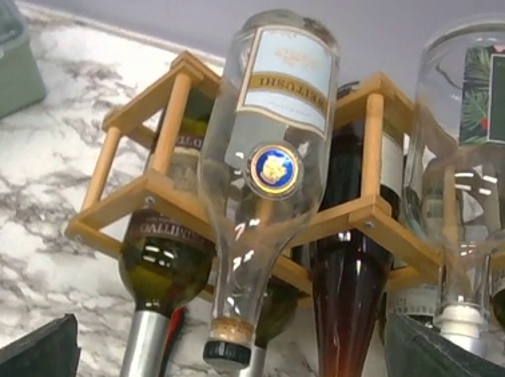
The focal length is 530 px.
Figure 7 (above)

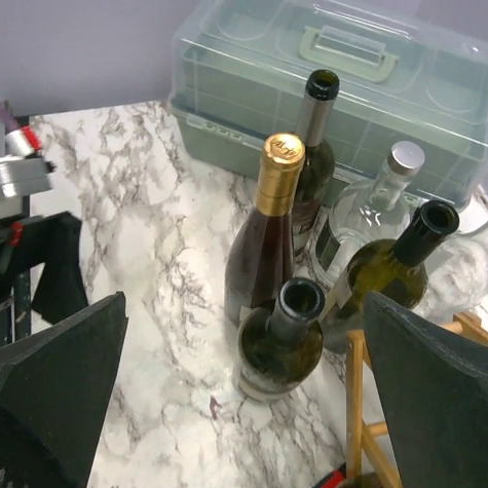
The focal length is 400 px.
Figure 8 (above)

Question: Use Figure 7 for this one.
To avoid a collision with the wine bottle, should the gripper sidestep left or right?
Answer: right

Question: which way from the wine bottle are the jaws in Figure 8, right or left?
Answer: left

